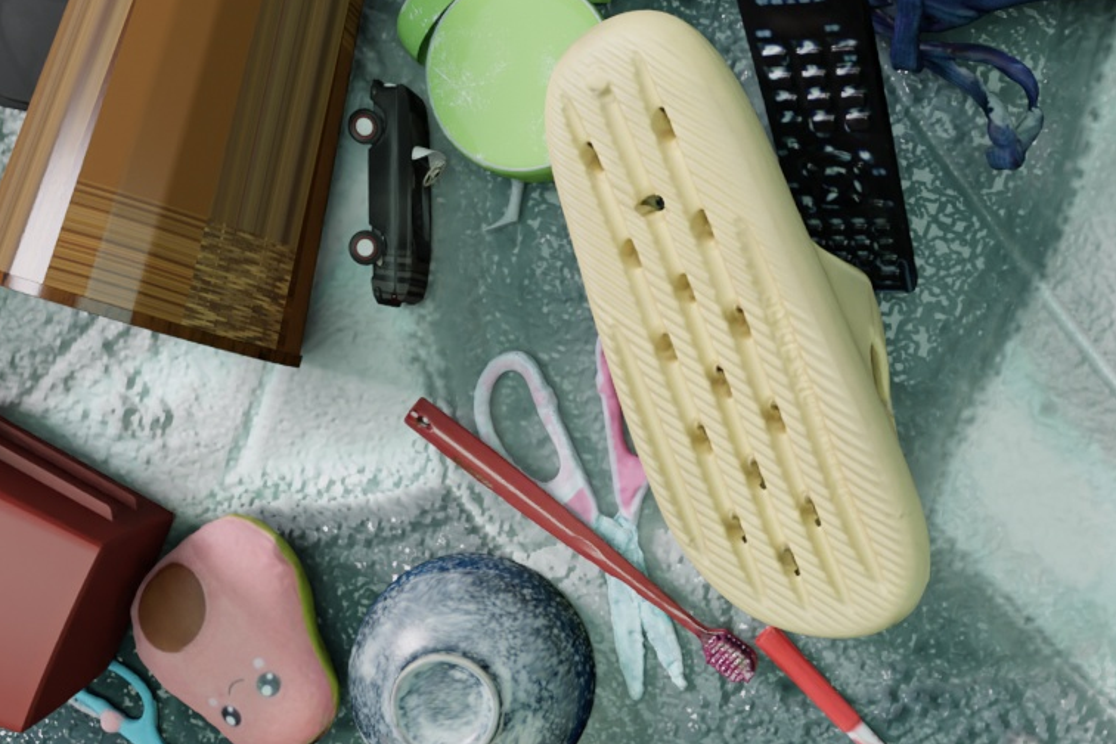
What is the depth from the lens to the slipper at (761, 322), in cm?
55.2
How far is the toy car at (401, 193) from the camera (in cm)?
57.8
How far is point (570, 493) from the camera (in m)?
0.598
